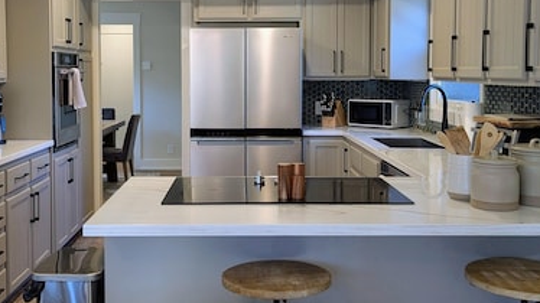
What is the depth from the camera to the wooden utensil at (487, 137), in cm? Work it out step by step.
Edges: (487, 121), (487, 157)
True size parallel to the image plane ≈ 12.9 cm
Apparent size = 157 − 121 = 36 px
Focal length ≈ 590 px
Depth = focal length × true size / apparent size = 590 × 12.9 / 36 = 211.4 cm
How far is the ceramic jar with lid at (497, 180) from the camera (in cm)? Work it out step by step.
Edges: (494, 157), (494, 211)
True size parallel to the image plane ≈ 18.7 cm
Apparent size = 211 − 157 = 54 px
Depth = focal length × true size / apparent size = 590 × 18.7 / 54 = 204.3 cm
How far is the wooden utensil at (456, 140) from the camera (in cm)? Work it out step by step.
Edges: (457, 126), (457, 154)
True size parallel to the image plane ≈ 10.8 cm
Apparent size = 154 − 126 = 28 px
Depth = focal length × true size / apparent size = 590 × 10.8 / 28 = 227.6 cm
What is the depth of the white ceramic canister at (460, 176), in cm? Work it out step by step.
Edges: (459, 154), (457, 199)
True size parallel to the image plane ≈ 17.2 cm
Apparent size = √((459 − 457)² + (199 − 154)²) = 45 px
Depth = focal length × true size / apparent size = 590 × 17.2 / 45 = 225.5 cm
